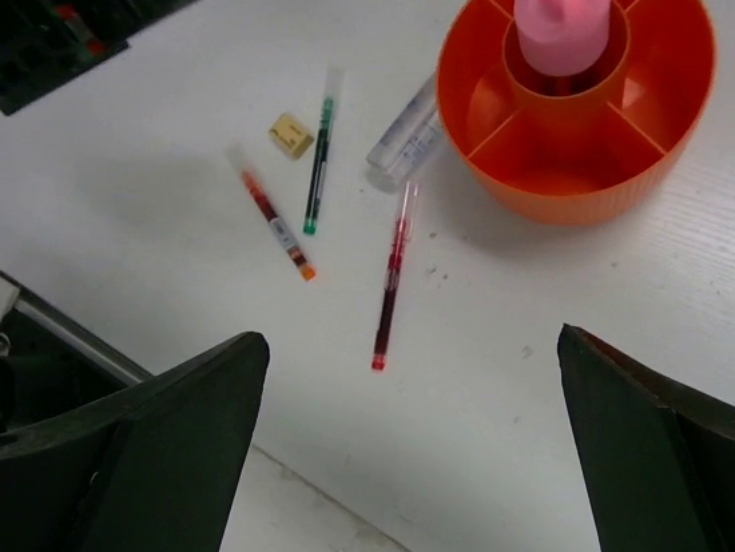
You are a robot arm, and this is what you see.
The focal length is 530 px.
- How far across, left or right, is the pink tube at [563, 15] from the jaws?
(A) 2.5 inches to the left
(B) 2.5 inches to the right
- B
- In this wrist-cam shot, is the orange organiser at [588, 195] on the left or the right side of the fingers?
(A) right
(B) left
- A
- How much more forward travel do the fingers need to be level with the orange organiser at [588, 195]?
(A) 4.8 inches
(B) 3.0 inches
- A
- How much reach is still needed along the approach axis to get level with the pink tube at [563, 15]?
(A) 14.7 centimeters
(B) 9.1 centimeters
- A
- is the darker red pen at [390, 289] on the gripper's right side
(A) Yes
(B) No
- B
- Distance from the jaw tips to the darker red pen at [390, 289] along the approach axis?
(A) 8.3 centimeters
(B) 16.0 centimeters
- B
